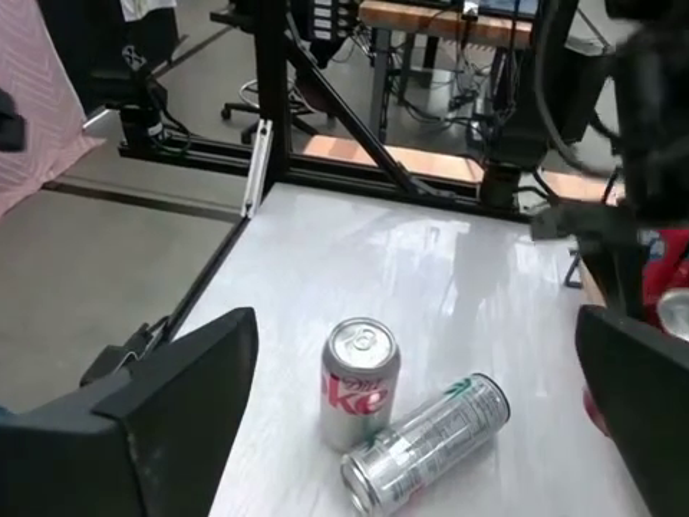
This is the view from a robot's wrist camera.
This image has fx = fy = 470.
What's the camera depth reading for pixel (59, 273), in meters?
1.74 metres
What's the camera depth reading for pixel (648, 177), in meters?
0.28 metres
What's the camera depth reading for pixel (183, 185), in meters?
2.22 metres
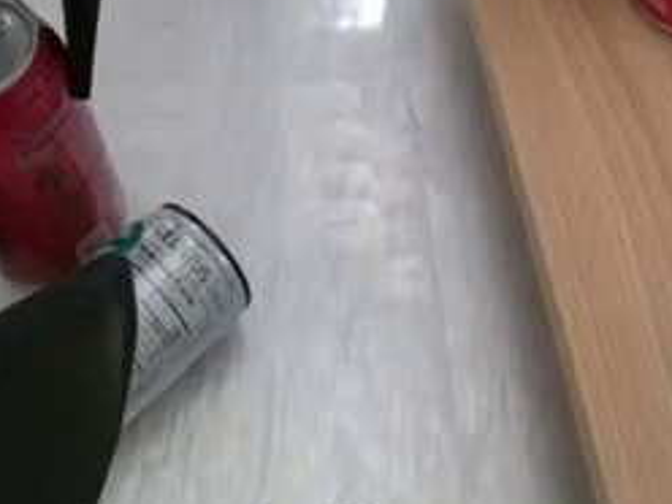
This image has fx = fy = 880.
What's the camera depth reading for pixel (494, 207), in meters?
0.42 metres
What's the camera depth reading for pixel (489, 231), in meters?
0.41 metres
What's the camera depth reading for pixel (535, 47), in meters?
0.41 metres
